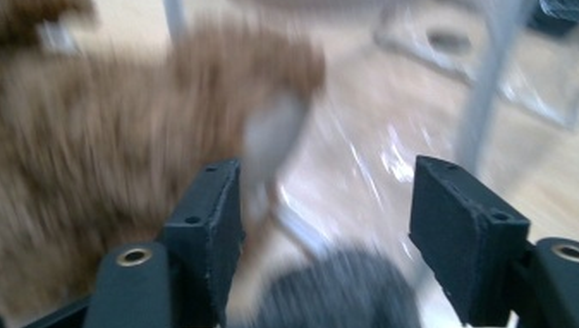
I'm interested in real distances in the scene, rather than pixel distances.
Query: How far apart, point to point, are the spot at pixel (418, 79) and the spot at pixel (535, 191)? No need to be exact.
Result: roughly 14 cm
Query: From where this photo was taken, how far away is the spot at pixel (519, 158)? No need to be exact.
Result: roughly 28 cm
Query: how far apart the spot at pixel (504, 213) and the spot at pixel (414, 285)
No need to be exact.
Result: roughly 16 cm
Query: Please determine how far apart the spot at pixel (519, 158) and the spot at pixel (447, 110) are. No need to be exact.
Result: roughly 7 cm
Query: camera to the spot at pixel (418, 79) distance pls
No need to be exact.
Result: roughly 35 cm
